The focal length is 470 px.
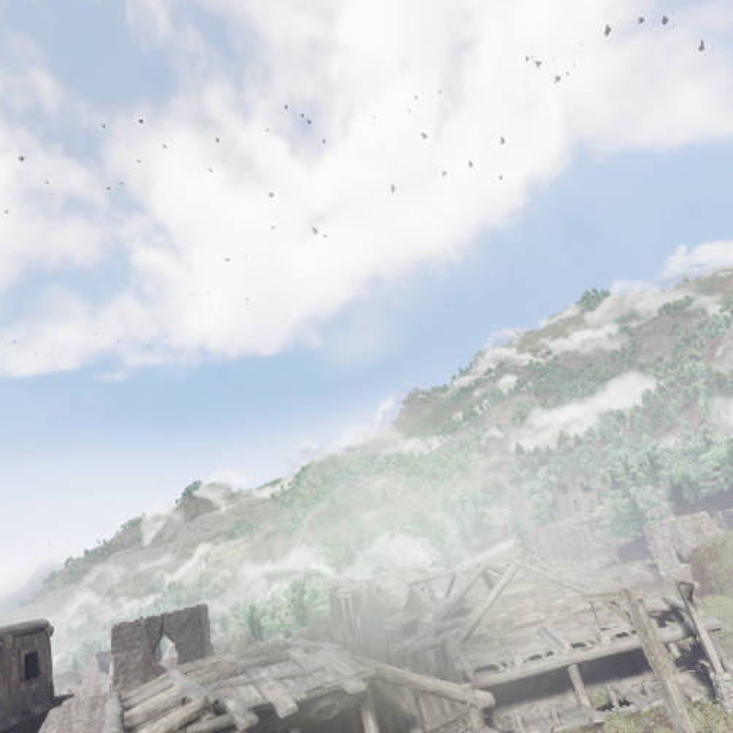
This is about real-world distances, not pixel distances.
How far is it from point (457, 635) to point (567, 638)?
510 centimetres

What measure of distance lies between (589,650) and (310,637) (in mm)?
56122

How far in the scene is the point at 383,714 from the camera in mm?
15352

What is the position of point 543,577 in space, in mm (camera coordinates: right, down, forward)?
(9166, 11100, 23858)

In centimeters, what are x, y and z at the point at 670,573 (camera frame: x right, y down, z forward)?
(3157, 2180, 4800)

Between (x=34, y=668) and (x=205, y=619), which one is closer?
(x=34, y=668)

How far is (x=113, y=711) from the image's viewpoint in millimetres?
13754

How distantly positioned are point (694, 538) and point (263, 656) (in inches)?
1863

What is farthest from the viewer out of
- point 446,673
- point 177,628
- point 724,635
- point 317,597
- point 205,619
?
point 317,597

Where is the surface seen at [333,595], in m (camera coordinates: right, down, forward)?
(-4.27, 29.70, 58.65)

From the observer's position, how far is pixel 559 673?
21.7 m

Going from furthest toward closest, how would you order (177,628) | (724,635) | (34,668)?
(177,628) > (724,635) > (34,668)

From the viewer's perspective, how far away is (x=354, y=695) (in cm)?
1320

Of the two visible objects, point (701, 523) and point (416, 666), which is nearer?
point (416, 666)

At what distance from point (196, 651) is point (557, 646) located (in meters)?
26.8

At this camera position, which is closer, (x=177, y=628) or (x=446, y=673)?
(x=446, y=673)

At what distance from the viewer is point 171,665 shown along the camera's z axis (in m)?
59.9

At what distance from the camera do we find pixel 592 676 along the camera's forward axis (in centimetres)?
2187

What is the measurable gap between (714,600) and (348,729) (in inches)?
1046

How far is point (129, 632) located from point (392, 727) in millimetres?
21473

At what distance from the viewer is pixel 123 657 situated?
2817 cm

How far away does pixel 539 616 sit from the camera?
23.2m

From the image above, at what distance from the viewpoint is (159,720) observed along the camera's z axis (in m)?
11.3
